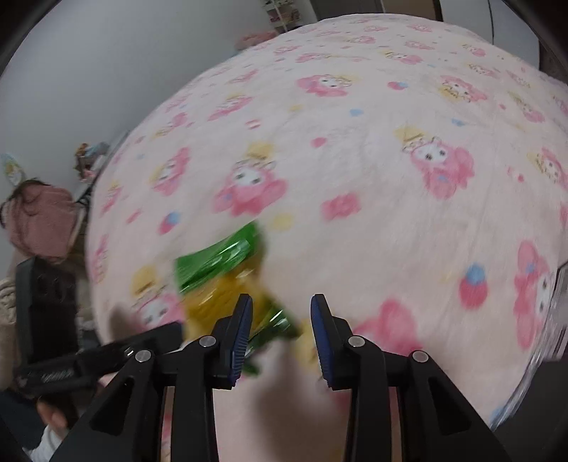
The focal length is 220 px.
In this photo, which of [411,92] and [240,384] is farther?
[411,92]

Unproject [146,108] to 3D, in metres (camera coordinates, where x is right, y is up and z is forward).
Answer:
(-1.119, 1.119, 1.308)

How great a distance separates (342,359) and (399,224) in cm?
12.4

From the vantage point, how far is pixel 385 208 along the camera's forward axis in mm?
164

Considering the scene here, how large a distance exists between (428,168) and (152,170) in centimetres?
39.9

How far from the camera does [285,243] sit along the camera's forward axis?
180 mm

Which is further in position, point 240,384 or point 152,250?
point 152,250

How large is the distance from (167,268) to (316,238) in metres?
0.155

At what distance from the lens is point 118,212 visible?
0.307 m

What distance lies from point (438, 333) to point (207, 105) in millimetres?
512

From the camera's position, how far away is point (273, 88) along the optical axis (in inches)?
12.21

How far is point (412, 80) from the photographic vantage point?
0.232m

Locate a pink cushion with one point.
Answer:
(42, 220)

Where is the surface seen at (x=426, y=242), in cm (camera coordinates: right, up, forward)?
(11.1, 0.0, 14.0)

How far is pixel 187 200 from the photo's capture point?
245 mm

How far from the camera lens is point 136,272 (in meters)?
0.219

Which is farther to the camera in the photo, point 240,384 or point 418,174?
point 418,174

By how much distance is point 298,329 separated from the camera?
0.483 feet
